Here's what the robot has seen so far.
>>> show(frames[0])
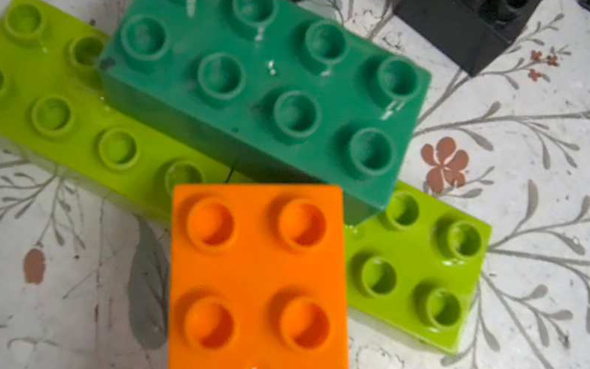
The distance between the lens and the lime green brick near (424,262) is 4.5 in.
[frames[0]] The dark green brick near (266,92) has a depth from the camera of 3.7 in.
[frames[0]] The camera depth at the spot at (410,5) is 5.6 in.
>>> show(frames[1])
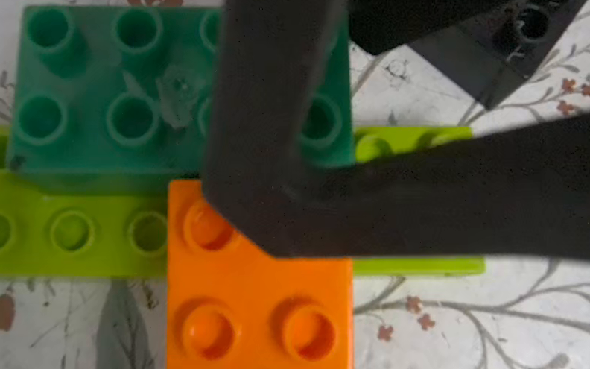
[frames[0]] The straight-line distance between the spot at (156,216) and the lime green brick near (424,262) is 2.4 in.
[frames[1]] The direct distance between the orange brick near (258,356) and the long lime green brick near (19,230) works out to 2.2 in.
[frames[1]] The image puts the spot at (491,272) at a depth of 4.9 in.
